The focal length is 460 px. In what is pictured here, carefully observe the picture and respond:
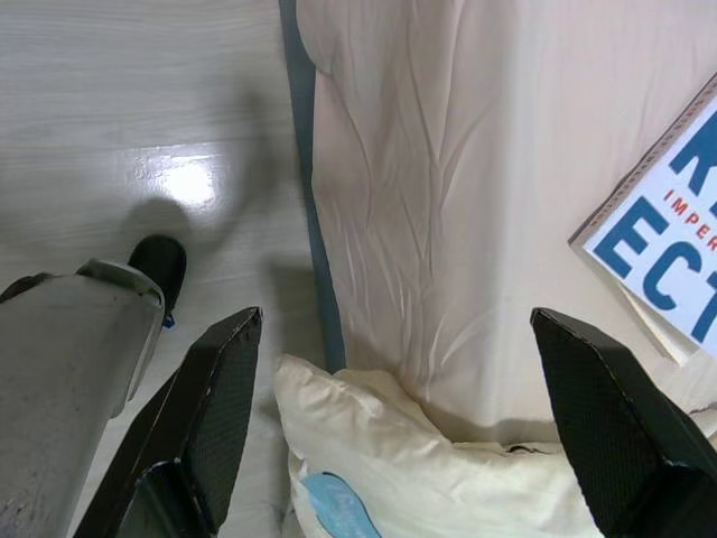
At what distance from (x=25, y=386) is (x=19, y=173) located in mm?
515

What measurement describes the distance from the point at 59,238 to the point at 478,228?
0.554 m

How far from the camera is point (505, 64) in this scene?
214 millimetres

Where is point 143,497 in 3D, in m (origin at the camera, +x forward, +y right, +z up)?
(0.063, -0.030, -0.033)

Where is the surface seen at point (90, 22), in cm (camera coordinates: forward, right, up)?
(53.3, -32.1, 28.0)

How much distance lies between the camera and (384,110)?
30.6cm

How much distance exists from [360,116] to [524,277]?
0.179m

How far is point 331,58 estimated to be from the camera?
35.6cm

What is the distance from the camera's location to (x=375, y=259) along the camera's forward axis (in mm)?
366

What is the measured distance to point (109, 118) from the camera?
22.11 inches

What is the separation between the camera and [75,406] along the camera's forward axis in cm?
16.5

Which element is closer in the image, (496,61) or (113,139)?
(496,61)

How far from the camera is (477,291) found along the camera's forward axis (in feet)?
0.862

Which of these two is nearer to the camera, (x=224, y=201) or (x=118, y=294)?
(x=118, y=294)

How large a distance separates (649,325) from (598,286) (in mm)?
38

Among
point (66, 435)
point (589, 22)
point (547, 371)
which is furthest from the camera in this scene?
point (589, 22)

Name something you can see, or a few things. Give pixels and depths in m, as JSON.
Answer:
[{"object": "cream cushion", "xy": [425, 471], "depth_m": 0.280}]

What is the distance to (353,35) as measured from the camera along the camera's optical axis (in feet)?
1.010
